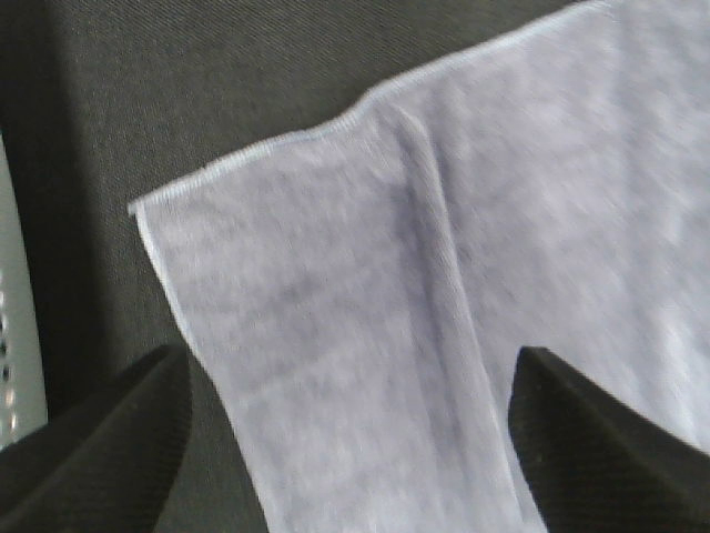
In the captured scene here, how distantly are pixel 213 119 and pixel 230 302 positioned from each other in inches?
3.65

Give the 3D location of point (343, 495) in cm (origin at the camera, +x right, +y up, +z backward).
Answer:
(-0.4, -11.7, -25.5)

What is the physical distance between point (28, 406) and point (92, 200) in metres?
0.099

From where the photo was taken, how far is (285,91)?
0.278 meters

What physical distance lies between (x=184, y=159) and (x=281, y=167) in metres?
0.049

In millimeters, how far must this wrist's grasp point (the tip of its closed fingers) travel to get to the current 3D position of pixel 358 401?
145

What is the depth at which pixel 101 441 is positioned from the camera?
80 millimetres

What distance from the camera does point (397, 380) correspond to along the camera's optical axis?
0.260m

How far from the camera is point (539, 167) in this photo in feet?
0.884

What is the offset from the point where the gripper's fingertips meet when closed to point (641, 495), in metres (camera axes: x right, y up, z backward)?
(0.038, -0.002, 0.048)

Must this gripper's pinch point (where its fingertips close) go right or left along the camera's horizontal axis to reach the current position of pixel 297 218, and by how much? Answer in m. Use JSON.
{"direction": "left", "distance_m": 0.027}

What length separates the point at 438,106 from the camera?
0.274 m

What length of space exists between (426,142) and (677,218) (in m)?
0.125

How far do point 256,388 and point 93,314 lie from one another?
0.087 metres

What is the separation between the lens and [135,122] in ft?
0.913

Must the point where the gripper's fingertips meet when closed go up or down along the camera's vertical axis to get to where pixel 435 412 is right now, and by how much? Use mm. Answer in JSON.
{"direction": "down", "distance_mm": 48}

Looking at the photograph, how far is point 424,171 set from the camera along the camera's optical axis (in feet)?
0.888

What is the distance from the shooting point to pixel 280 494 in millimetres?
256

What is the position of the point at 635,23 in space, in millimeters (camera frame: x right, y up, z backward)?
(141, 109, -277)

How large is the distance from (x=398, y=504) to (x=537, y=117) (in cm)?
19.6

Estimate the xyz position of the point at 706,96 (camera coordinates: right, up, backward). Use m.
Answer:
(0.173, 0.072, -0.271)

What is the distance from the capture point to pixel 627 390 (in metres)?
0.256
